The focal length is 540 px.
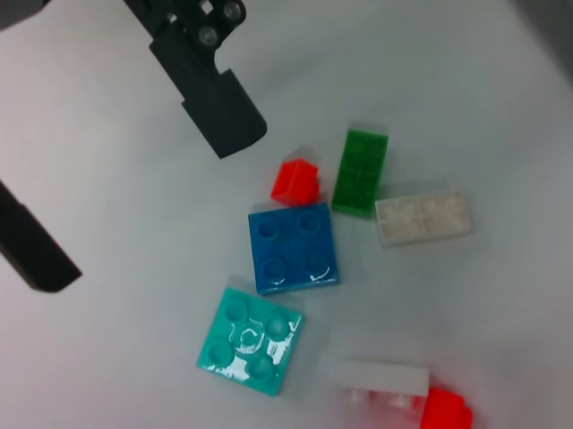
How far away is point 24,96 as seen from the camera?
0.793 feet

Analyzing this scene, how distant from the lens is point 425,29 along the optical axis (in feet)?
0.755

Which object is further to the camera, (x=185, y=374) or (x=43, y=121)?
(x=43, y=121)

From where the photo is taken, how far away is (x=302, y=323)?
204mm

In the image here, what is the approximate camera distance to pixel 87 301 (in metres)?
0.215

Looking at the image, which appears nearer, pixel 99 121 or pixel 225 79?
pixel 225 79

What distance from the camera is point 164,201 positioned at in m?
0.223

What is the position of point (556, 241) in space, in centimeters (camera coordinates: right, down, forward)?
(9.8, 0.9, 20.3)

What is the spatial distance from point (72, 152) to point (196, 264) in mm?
74

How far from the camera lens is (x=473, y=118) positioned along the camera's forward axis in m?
0.218

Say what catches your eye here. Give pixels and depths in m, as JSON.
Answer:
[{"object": "small red block", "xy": [295, 181], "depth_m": 0.206}]

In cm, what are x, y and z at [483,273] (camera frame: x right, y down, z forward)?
(7.1, 2.0, 20.3)

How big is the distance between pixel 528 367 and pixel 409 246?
0.059 metres

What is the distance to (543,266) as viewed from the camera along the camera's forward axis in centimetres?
20.1

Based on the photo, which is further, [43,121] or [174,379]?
[43,121]

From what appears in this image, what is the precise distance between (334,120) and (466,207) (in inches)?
2.48

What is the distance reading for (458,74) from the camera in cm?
22.3

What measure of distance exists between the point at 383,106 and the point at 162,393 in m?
0.142
